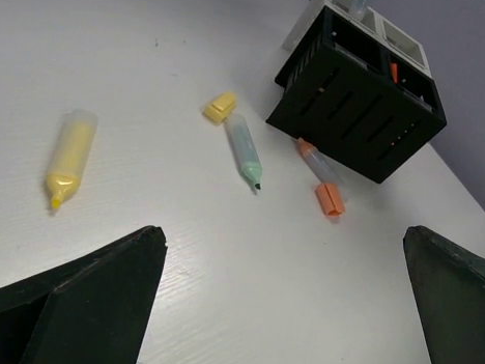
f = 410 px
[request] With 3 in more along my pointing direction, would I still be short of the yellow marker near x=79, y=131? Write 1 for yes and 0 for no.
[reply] 1
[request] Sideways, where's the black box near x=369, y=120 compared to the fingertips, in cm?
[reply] 9.5 cm right
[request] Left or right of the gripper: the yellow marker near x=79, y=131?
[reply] left
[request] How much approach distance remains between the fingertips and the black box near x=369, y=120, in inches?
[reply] approximately 12.0 in
